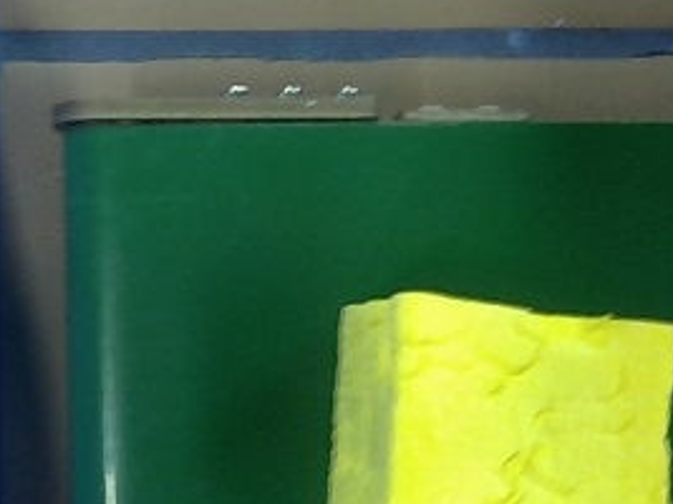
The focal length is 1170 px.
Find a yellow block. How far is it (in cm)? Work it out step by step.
Pixel: (500, 472)
Edges: (333, 437), (670, 465)
Apparent span = √((670 - 333)² + (465 - 437)²) = 338 px
Physical span ≈ 7.7 cm
Distance = focal length × physical span / apparent span = 1170 × 7.7 / 338 = 26.7 cm
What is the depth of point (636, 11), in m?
0.36
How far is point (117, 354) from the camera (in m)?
0.29
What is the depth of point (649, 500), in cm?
24.9
